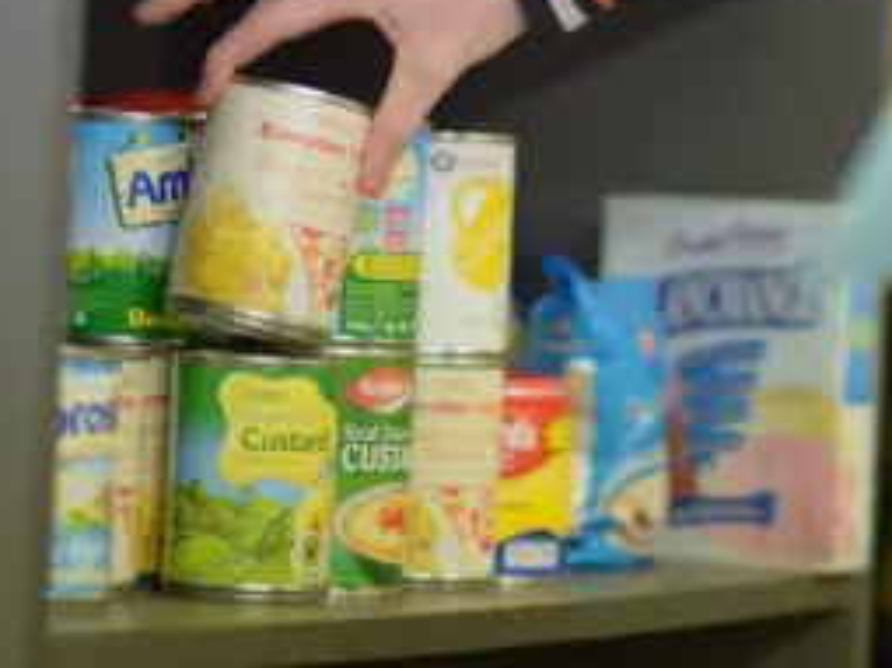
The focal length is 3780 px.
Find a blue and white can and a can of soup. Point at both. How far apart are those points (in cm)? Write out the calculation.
Blue and white can: pixel (85, 473), depth ≈ 164.4 cm
Can of soup: pixel (271, 215), depth ≈ 167.5 cm
Offset across the image ≈ 13.6 cm
Depth offset = 167.5 - 164.4 = 3.1 cm
Distance = √(offset across the image² + depth offset²) = √(13.6² + 3.1²) = 13.9 cm
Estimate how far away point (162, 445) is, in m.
1.722
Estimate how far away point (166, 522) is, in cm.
171.0
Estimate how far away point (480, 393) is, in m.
1.822
